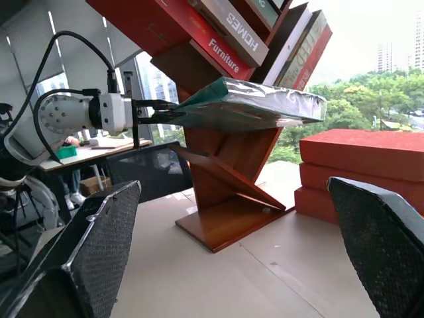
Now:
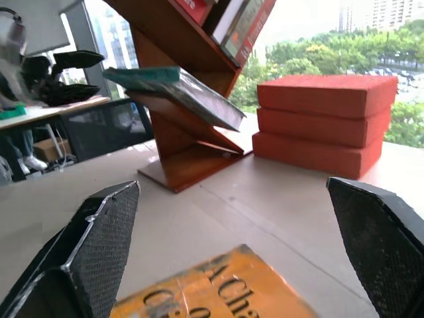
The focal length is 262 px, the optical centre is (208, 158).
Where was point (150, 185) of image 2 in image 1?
[186, 240]
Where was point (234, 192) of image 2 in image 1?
[276, 254]
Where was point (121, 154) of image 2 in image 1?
[160, 201]
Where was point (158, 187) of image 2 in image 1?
[195, 243]
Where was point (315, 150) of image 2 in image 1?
hidden
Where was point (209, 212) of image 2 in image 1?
[250, 279]
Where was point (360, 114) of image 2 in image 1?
[417, 177]
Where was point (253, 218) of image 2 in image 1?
[299, 290]
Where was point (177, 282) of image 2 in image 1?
out of view
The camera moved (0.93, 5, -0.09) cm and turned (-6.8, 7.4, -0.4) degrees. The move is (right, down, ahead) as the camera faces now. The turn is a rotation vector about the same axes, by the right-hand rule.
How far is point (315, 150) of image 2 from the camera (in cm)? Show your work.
Same point in image 1: hidden, so can't triangulate
Depth ≈ 46.1 cm
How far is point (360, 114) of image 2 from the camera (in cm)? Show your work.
Same point in image 1: (417, 177)
Lens distortion: small
Without the rotation = (417, 177) rotated by (6.8, -7.4, 0.4) degrees = (366, 147)
Parallax in y = 147 − 114 = 33 px
Pixels from centre = 147 − 158 = -11 px
Depth = (focal length × move down − pixels from centre × move ahead) ÷ parallax = (262 × 5 − (-11) × (-0.09)) ÷ 33 = (1310 − 0.99) ÷ 33 = 1309.01 ÷ 33 = 39.7 cm
